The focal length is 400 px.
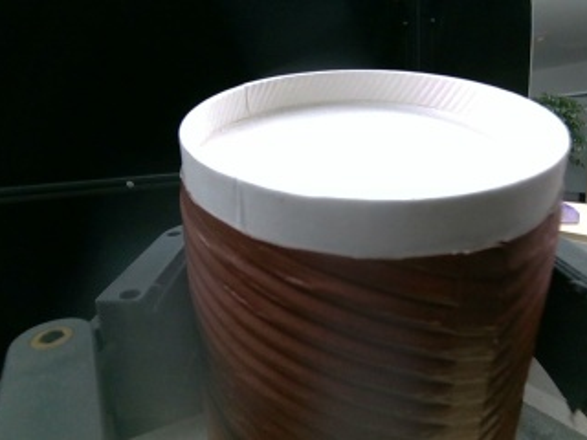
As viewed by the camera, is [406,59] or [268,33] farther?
[406,59]

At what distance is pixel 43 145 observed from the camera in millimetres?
1084

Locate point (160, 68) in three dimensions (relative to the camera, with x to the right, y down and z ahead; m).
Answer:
(-0.380, -0.436, 1.170)

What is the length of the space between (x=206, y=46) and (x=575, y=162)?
3.969 m

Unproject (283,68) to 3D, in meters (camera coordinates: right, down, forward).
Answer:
(-0.031, -0.506, 1.335)

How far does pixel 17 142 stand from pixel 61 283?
0.390 metres

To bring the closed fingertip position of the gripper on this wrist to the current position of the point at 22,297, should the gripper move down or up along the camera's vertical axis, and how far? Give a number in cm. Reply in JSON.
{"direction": "down", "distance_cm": 20.4}

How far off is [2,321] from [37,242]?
22.6 centimetres

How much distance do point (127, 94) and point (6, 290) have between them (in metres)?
0.616

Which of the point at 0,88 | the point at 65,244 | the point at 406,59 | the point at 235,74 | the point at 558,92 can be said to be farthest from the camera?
the point at 558,92

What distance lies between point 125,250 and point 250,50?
72.8 cm

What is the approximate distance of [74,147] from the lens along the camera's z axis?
1113 mm

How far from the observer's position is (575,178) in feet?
12.331

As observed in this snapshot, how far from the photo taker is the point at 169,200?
1.228 metres

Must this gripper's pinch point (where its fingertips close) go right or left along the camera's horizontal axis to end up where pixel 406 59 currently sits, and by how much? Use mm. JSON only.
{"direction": "right", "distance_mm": 431}

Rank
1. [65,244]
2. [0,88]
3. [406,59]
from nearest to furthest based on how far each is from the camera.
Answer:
1. [0,88]
2. [65,244]
3. [406,59]

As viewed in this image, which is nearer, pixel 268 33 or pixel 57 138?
pixel 57 138

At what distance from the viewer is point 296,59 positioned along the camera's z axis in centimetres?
135.1

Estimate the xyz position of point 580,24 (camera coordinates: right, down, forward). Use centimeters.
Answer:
(270.7, -184.4, 355.8)

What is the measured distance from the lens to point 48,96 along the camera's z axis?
106.7cm

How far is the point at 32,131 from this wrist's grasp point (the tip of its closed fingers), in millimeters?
1203

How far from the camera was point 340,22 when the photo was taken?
4.602 ft

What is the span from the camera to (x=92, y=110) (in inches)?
43.93

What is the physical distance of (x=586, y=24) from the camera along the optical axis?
355.6cm

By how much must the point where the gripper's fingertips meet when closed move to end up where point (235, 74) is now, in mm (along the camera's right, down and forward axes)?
(-196, -466, 1156)

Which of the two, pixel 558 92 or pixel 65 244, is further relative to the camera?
pixel 558 92

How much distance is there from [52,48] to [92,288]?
2.135ft
